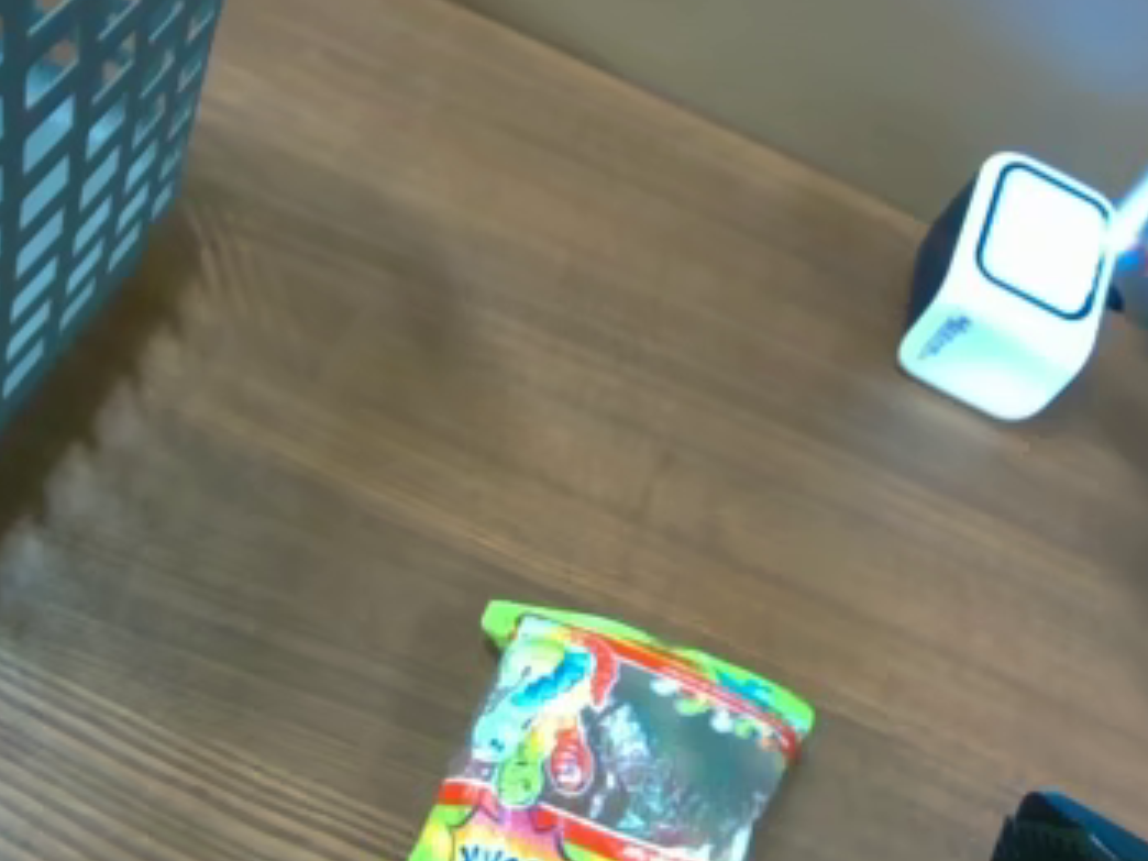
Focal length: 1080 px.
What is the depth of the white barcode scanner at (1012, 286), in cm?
61.2
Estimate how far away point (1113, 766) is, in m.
0.495
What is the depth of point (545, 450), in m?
0.502
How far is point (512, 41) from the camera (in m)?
0.682
